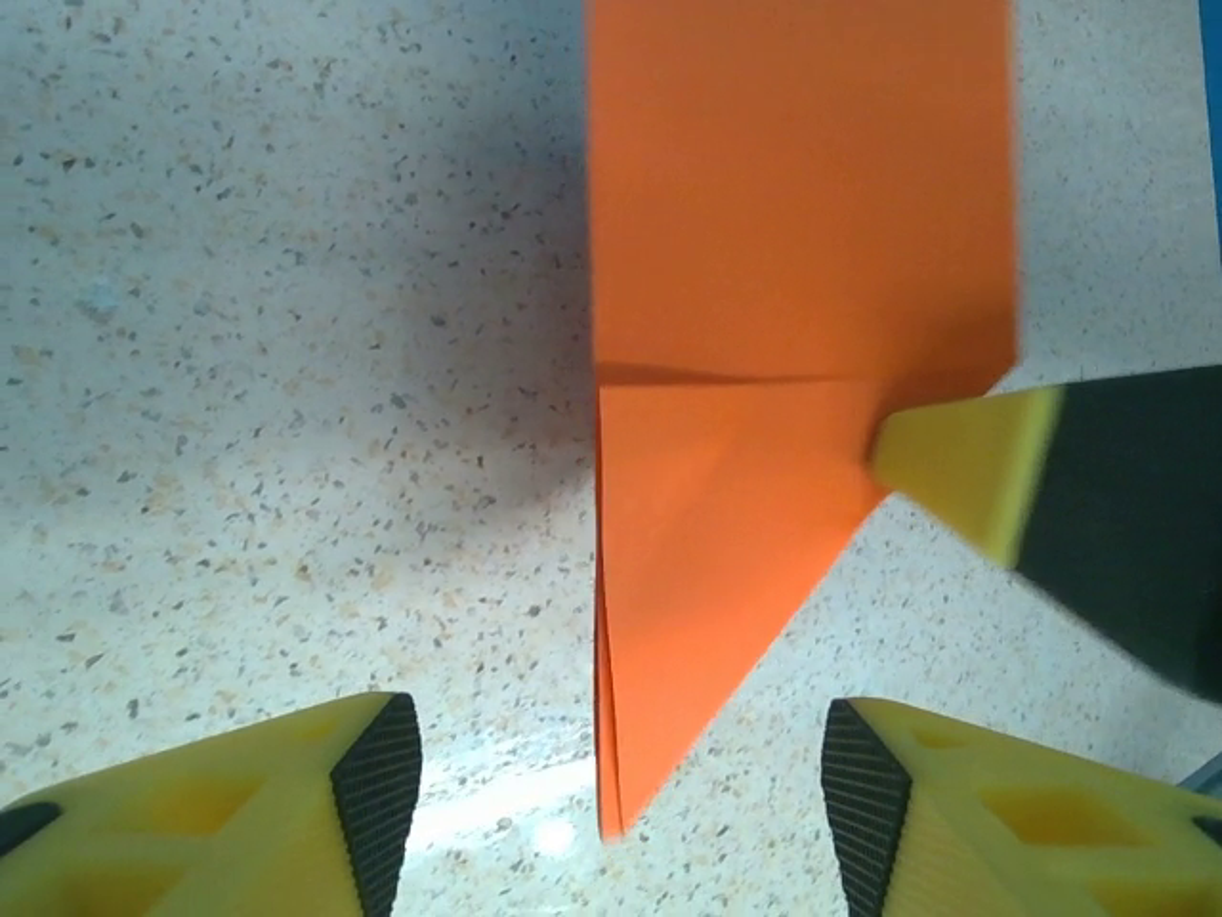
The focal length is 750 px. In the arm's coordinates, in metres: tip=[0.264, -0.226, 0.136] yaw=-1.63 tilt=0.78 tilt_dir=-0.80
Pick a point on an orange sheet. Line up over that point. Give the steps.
Orange sheet: pixel (804, 182)
Spot straight below the gripper: (362, 612)
Offset right in the picture ~ 0.069 m
Offset up in the picture ~ 0.100 m
Picture right, in the arm's axes = (cos(yaw), sin(yaw)) = (cos(-1.63), sin(-1.63)) = (-0.059, -0.998)
Picture up, in the arm's axes = (-sin(yaw), cos(yaw)) = (0.998, -0.059)
Move = offset right * picture right + offset up * picture up = 0.069 * (-0.059, -0.998) + 0.100 * (0.998, -0.059) = (0.096, -0.075) m
Target = tip + move = (0.264, -0.226) + (0.096, -0.075) = (0.360, -0.301) m
Distance to move = sqrt(0.096**2 + (-0.075)**2) = 0.122 m
Lined up before moving (within 0.02 m)? 0.122 >= 0.02, so no
